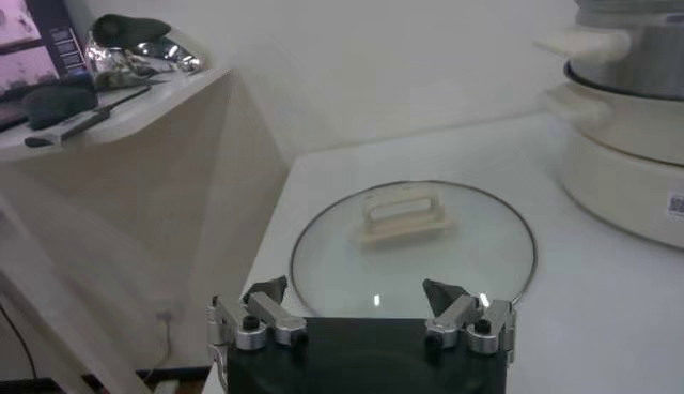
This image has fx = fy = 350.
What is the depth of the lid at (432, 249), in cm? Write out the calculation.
Physical size ~ 27.8 cm
Endpoints: (294, 249), (534, 249)
Size in the image = 534 - 294 = 240 px
Depth = focal length * physical size / size in the image = 350 * 27.8 / 240 = 40.5 cm
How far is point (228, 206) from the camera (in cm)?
79.6
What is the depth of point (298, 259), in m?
0.434
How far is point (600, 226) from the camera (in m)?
0.377
